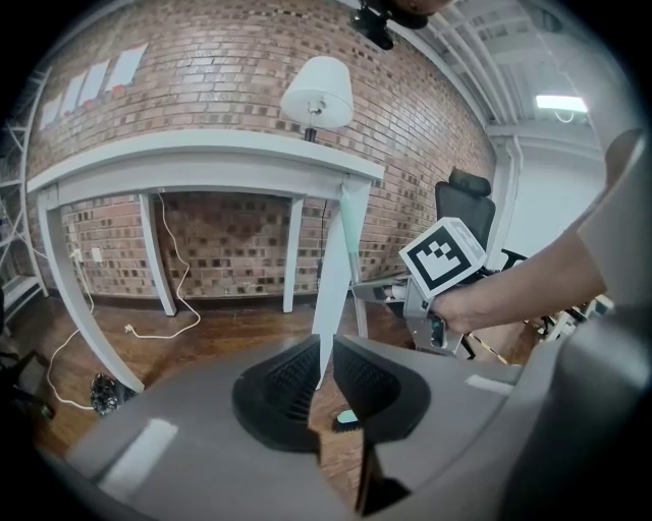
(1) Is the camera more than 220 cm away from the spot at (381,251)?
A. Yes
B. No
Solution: B
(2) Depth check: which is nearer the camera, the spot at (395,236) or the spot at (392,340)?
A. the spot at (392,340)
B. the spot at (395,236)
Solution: A
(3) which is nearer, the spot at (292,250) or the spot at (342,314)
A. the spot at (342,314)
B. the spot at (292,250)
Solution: B
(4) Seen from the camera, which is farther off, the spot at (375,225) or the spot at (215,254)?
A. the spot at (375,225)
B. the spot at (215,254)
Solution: A
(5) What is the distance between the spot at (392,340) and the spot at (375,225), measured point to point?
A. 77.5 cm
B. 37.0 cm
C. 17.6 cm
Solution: A
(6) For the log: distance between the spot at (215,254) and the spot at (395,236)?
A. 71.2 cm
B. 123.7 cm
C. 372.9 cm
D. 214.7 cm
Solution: B
